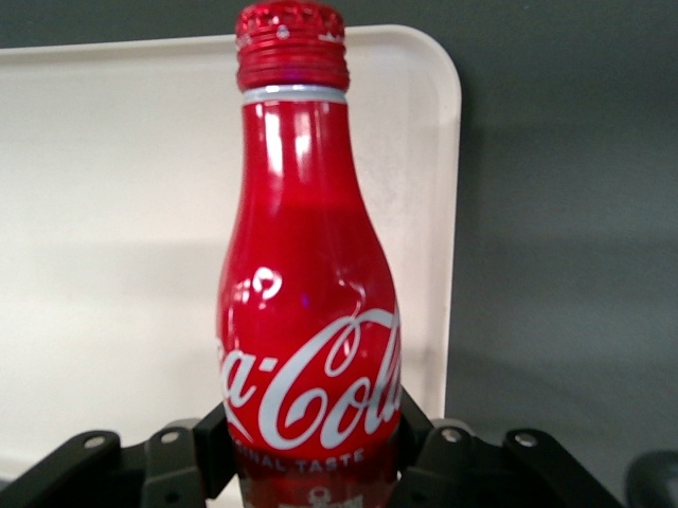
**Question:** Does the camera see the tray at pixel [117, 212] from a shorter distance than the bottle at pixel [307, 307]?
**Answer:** No.

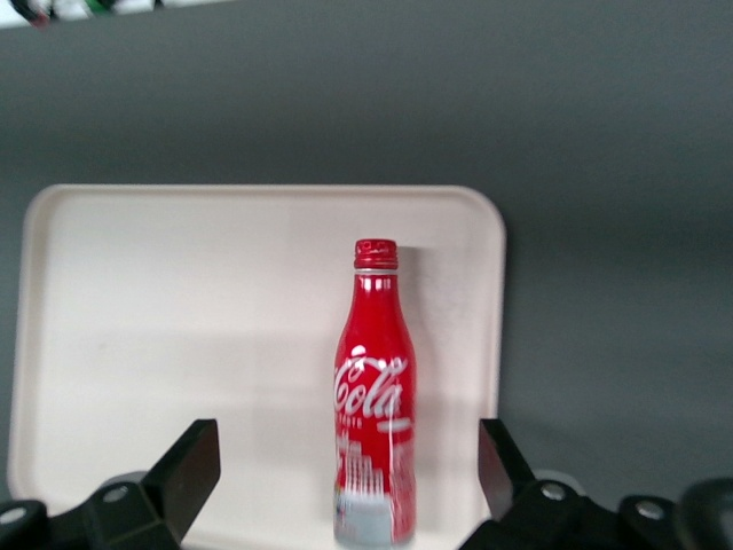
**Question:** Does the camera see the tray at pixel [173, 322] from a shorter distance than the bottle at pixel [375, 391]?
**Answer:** No.

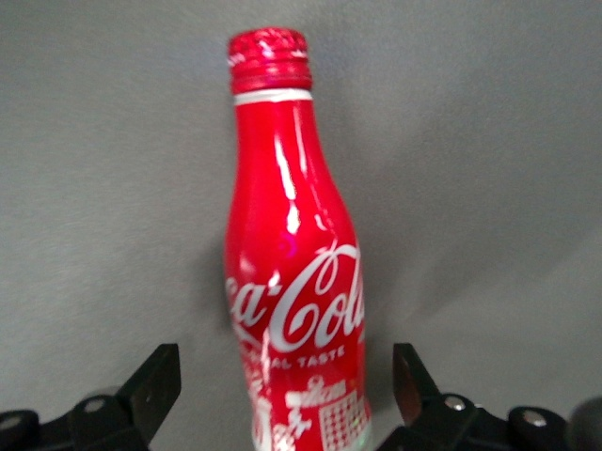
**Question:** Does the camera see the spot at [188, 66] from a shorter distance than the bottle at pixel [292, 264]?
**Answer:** No.

